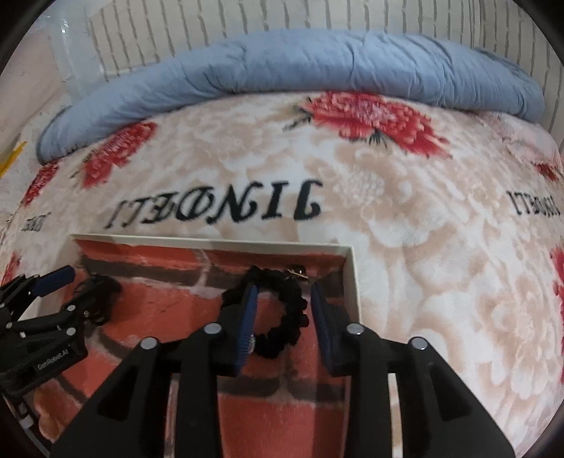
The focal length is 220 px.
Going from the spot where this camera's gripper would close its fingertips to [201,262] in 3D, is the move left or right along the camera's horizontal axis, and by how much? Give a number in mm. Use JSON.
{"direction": "left", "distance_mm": 72}

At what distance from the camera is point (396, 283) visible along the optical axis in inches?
6.15

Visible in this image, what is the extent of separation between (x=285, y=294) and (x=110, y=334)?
17.2 centimetres

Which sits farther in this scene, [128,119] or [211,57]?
[128,119]

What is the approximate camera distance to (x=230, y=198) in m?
0.225

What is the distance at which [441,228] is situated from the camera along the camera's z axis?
0.558 ft

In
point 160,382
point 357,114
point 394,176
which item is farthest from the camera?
point 357,114

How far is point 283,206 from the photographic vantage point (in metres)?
0.214

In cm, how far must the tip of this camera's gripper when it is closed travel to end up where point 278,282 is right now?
2.9

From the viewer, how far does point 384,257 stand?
17.1cm

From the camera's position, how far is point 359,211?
7.98 inches

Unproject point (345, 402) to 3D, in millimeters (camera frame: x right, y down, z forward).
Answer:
(42, 115, 108)

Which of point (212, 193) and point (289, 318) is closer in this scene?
point (289, 318)

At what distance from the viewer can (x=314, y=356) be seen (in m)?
0.131

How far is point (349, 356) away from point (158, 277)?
178 mm

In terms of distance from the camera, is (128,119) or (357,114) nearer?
(357,114)

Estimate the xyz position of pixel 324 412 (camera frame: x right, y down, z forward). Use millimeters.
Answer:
(28, 122, 106)

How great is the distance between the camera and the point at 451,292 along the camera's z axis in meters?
0.137

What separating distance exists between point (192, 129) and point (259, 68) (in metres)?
0.207

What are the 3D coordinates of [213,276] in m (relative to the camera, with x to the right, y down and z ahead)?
(-0.058, 0.038, 0.174)

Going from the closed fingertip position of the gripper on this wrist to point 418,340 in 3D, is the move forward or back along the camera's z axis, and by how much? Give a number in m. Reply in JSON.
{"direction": "back", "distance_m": 0.068}

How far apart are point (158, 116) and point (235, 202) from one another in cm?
44.8

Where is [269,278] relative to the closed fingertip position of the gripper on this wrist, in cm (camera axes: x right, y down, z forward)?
(-1.1, -0.1, 3.3)

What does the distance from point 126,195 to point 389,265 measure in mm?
344

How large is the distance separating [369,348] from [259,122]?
358 millimetres

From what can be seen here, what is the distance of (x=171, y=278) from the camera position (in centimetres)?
17.3

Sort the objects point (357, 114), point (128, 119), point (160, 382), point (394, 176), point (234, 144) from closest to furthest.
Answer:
point (160, 382) < point (394, 176) < point (234, 144) < point (357, 114) < point (128, 119)
